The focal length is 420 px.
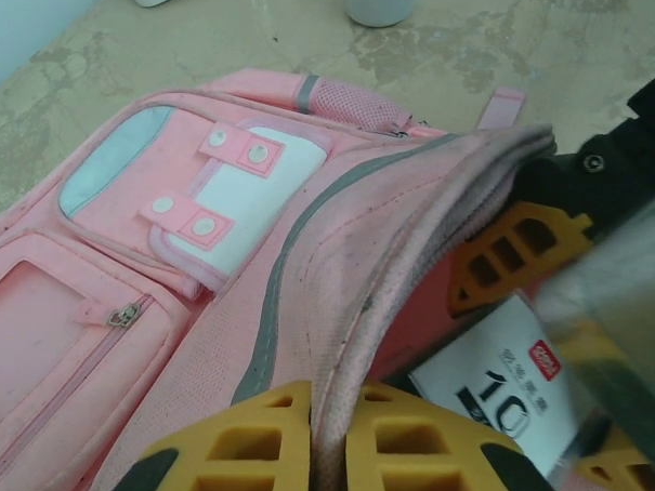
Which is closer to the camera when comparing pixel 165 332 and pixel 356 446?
pixel 356 446

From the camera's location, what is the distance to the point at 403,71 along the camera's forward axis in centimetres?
40.6

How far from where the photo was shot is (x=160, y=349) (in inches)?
8.09

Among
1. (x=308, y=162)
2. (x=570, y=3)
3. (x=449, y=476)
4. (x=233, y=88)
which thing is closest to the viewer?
(x=449, y=476)

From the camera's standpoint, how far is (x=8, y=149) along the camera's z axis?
1.298 ft

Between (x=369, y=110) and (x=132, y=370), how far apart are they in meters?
0.239

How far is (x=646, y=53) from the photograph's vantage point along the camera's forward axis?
395 millimetres

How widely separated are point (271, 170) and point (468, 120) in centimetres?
20.5

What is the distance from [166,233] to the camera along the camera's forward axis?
24.0cm

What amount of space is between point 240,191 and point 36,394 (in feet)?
0.489

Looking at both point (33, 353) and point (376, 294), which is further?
point (33, 353)

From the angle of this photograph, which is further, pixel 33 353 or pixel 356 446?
pixel 33 353

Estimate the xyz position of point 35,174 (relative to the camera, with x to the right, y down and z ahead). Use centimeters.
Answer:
(-26.7, -6.5, 37.7)

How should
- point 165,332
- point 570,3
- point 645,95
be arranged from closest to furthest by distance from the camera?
point 645,95 < point 165,332 < point 570,3

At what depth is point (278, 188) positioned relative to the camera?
9.84 inches

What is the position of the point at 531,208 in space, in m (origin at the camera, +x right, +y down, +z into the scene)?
(0.055, -0.010, 0.115)

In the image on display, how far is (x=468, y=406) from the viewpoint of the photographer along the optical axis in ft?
0.398

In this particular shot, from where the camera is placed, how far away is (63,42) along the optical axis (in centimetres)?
47.4

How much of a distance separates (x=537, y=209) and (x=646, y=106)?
0.036 metres

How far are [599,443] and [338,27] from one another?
1.442 ft

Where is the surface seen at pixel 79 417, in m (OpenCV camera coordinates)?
(-0.117, 0.081, 0.196)

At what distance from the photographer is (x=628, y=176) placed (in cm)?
10.0

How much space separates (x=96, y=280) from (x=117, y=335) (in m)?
0.038
